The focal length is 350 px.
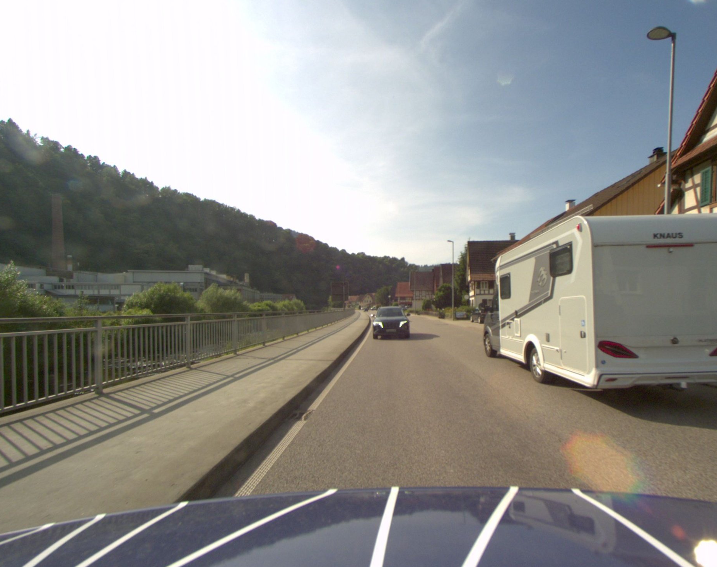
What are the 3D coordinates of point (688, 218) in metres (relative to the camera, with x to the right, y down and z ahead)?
(3.56, -0.70, 3.48)

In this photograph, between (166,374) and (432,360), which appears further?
(432,360)

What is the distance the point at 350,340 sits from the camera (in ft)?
52.6

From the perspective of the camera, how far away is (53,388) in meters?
5.05

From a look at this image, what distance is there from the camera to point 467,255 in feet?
175

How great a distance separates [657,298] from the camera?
133 inches

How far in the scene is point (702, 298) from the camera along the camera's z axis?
331 cm

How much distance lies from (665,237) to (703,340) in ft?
3.77

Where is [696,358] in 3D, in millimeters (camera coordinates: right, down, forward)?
(3525, 777, 3251)

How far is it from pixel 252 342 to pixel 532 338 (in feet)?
28.7

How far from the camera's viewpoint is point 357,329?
23.3m

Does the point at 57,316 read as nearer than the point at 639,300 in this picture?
No

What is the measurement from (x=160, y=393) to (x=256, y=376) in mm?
1928

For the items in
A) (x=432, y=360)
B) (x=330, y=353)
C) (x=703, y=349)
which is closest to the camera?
(x=703, y=349)

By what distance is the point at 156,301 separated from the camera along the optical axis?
193 ft

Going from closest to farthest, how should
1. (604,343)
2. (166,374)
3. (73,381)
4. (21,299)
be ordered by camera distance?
(604,343)
(73,381)
(166,374)
(21,299)

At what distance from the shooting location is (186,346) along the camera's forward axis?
26.6ft

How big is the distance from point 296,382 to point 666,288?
629 centimetres

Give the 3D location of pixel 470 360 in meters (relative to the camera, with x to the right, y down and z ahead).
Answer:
(3.47, 2.36, 10.26)

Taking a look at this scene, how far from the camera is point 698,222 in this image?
11.3ft

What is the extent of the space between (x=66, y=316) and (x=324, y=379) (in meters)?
47.2

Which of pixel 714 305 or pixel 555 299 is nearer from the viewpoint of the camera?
pixel 714 305

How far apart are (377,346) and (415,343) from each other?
2137mm
